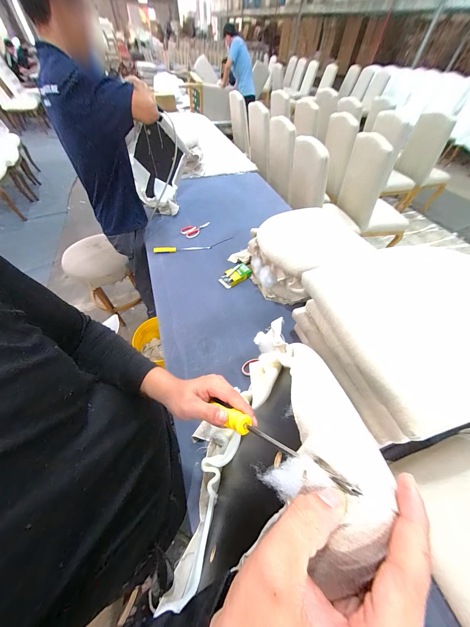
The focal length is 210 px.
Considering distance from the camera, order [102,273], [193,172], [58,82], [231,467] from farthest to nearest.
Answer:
[193,172] → [102,273] → [58,82] → [231,467]

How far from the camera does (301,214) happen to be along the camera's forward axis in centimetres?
103.1

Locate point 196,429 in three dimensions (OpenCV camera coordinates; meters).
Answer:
(-0.114, 0.344, 0.613)

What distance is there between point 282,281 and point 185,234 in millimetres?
714

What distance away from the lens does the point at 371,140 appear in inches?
59.85

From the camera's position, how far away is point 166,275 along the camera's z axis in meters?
1.05

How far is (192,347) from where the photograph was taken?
0.80 m

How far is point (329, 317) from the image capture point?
0.56 metres

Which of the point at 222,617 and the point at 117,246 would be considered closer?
the point at 222,617

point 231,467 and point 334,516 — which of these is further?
point 231,467

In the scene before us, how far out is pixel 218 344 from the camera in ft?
2.71

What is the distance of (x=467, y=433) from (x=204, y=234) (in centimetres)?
140.0

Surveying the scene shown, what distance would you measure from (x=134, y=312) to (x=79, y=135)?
4.168 feet

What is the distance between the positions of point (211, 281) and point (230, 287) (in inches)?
4.03

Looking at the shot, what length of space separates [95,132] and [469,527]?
1673 mm

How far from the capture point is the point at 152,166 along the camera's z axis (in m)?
1.25

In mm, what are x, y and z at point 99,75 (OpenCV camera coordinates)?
(-481, -843, 734)

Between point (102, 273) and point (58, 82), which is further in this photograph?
point (102, 273)

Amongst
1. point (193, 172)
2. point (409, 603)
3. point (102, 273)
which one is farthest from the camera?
point (193, 172)

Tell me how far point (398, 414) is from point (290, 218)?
924mm

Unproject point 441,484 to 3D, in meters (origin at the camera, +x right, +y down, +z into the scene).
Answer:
(0.516, 0.425, 0.517)

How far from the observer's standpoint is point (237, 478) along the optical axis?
52.4 centimetres

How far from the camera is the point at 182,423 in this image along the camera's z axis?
2.065ft
